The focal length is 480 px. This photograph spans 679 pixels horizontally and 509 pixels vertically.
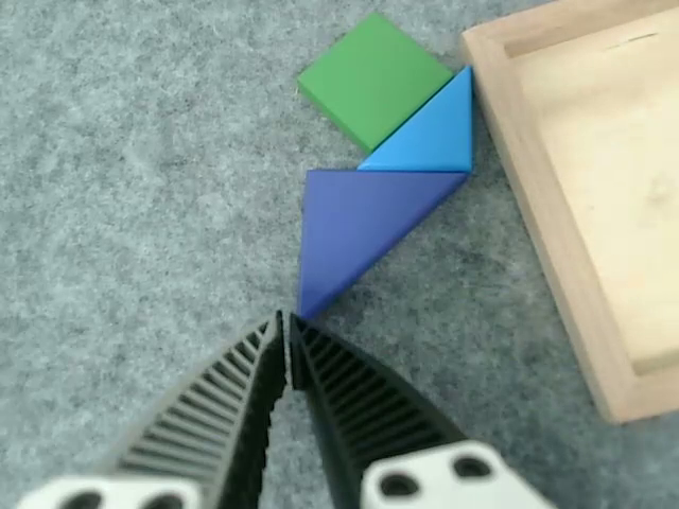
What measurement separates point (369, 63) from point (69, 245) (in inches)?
4.48

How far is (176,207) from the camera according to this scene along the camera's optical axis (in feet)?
0.52

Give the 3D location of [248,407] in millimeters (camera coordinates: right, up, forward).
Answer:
(-17, -29, 91)

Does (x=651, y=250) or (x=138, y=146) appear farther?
(x=138, y=146)

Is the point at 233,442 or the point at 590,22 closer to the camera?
the point at 233,442

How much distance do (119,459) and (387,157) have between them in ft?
0.34

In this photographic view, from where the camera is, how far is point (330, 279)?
13.6cm

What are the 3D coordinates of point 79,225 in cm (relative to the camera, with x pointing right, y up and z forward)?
(-8.6, 1.0, 16.0)

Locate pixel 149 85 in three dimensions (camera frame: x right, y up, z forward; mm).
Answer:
(-67, 60, 170)

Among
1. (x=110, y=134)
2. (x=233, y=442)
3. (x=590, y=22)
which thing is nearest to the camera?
(x=233, y=442)

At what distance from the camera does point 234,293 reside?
14.9cm

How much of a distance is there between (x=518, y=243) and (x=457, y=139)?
0.116ft

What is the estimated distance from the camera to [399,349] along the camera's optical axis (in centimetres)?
13.9

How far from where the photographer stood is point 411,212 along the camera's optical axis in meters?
0.14

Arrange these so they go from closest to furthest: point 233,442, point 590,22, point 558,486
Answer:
1. point 233,442
2. point 558,486
3. point 590,22

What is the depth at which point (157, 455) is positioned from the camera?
82 millimetres

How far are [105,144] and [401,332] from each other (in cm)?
11.9

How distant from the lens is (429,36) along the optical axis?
161mm

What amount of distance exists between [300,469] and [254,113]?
0.368 feet

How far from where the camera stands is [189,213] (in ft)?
0.51

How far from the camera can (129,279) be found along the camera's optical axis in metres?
0.15

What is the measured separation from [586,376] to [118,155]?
160 millimetres

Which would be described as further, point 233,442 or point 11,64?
point 11,64
